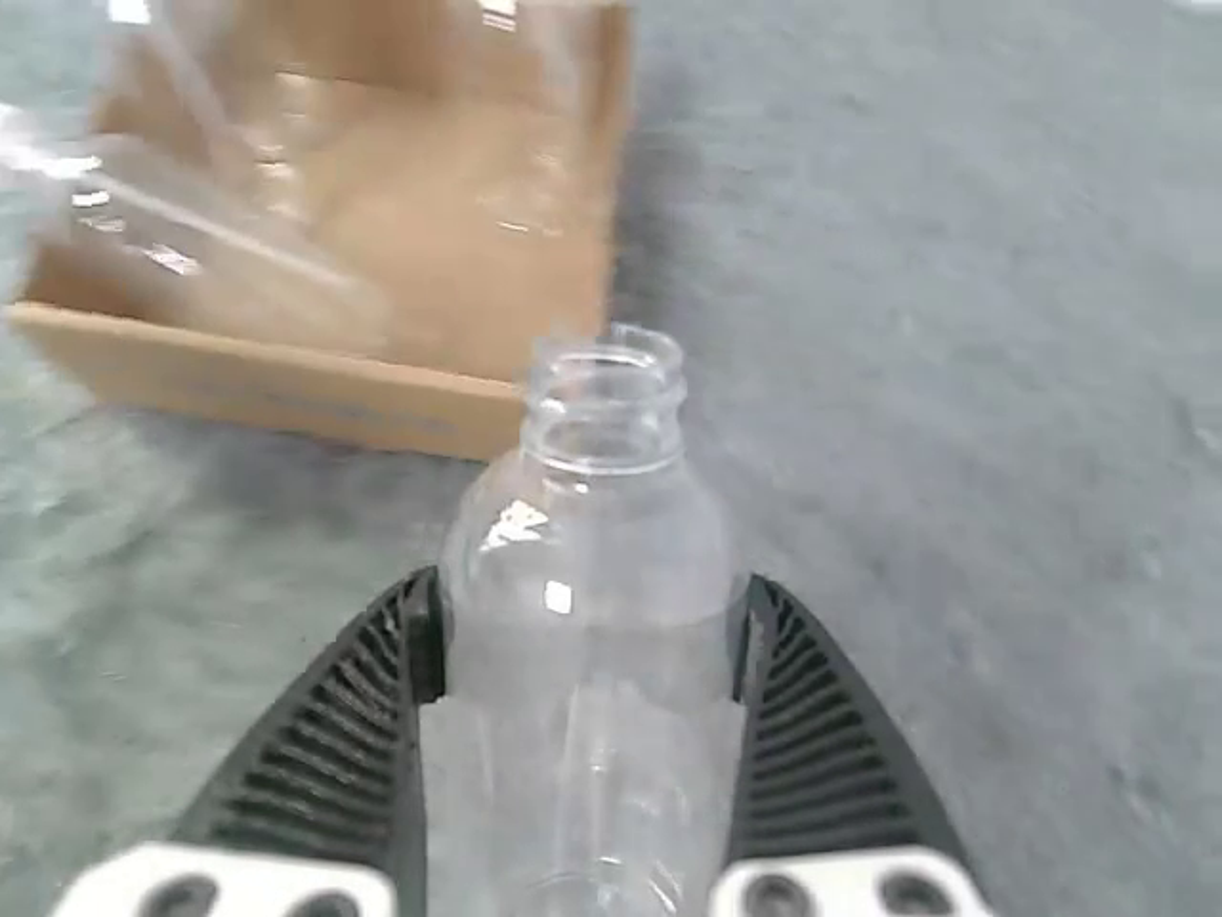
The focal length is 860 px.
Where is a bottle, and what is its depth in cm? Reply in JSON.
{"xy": [583, 730], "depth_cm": 13.0}
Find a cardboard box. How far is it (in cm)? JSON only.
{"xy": [417, 138], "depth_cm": 32.3}
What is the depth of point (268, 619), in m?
0.26
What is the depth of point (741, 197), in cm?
31.7
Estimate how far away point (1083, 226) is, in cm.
31.6
